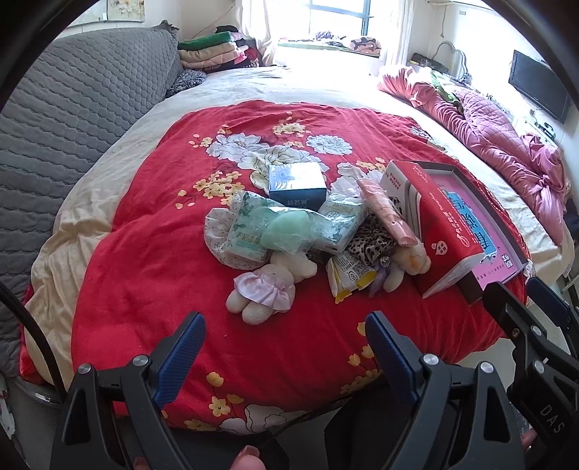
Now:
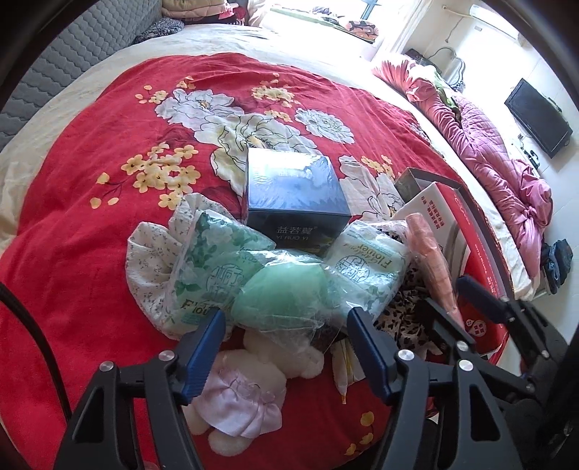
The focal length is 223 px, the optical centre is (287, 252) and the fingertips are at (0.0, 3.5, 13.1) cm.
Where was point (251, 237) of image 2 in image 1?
[271, 202]
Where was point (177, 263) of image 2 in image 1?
[234, 220]
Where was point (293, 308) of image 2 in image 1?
[291, 230]
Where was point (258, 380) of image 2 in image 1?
[274, 271]
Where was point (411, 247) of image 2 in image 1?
[362, 197]
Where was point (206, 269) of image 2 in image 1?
[249, 217]
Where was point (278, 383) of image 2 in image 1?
[287, 277]
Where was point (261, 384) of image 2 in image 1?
[276, 273]
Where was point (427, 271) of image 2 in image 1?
[371, 206]
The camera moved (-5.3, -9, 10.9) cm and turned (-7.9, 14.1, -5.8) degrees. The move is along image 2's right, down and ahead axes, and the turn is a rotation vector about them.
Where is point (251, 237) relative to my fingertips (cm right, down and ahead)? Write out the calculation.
Match in image 1: (271, 202)
Lens distortion: small
Without the rotation = (271, 202) rotated by (7.9, -14.1, 5.8) degrees = (219, 161)
Shift in y = 161 - 237 = -76 px
Pixels from centre = 161 - 252 = -91 px
Depth = (focal length · move down - pixels from centre · move ahead) / shift = (223 · (-9) - (-91) · 10.9) / (-76) = (-2007 - (-991.9)) / (-76) = -1015.1 / (-76) = 13.4 cm
Right of the camera = (x - centre x) · depth / focal length = (251 - 287) · 13.4 / 223 = -2.2 cm
Down from the camera = (y - centre y) · depth / focal length = (237 - 252) · 13.4 / 223 = -0.9 cm
Offset = (right, down, depth) - fingertips = (-2.2, -0.9, 13.4) - (0.0, 3.5, 13.1) = (-2.2, -4.4, 0.3) cm
Between the fingers? no
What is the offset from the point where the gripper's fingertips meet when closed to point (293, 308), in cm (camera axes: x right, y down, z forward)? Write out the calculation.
Match in image 1: (291, 230)
Lens distortion: small
Without the rotation = (291, 230) rotated by (7.9, -14.1, 5.8) degrees = (239, 195)
Shift in y = 195 - 308 = -113 px
Pixels from centre = 195 - 252 = -57 px
Depth = (focal length · move down - pixels from centre · move ahead) / shift = (223 · (-9) - (-57) · 10.9) / (-113) = (-2007 - (-621.3)) / (-113) = -1385.7 / (-113) = 12.3 cm
Right of the camera = (x - centre x) · depth / focal length = (293 - 287) · 12.3 / 223 = 0.3 cm
Down from the camera = (y - centre y) · depth / focal length = (308 - 252) · 12.3 / 223 = 3.1 cm
Offset = (right, down, depth) - fingertips = (0.3, 3.1, 12.3) - (0.0, 3.5, 13.1) = (0.3, -0.4, -0.8) cm
Between the fingers? yes
